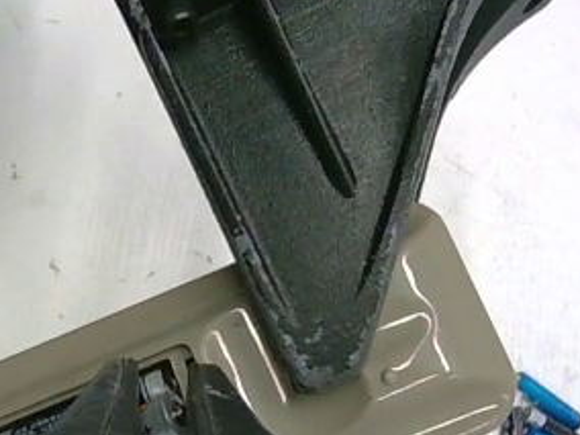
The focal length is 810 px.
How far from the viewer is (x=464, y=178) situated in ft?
1.595

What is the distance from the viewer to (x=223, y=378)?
0.135 meters

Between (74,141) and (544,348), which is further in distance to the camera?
(544,348)

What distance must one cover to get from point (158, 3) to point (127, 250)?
10.33 inches

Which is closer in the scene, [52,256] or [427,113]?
[427,113]

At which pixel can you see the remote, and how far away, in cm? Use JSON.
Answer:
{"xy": [446, 350], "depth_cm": 15.0}

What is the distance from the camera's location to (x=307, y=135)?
150 mm

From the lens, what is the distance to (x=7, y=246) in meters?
0.377

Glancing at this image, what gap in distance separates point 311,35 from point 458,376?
0.068 meters

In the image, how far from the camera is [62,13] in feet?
1.412

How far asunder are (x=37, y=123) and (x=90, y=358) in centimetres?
27.5

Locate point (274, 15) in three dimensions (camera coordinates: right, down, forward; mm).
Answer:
(-3, -36, 147)

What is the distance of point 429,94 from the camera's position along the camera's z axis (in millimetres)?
147

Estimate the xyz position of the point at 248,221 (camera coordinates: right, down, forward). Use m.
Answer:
(-0.008, 0.001, 0.147)

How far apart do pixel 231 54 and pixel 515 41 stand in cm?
41.9

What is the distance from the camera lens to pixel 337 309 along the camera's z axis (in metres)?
0.143

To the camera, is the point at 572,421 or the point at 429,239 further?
the point at 572,421

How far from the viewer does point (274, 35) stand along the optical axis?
14.8 cm
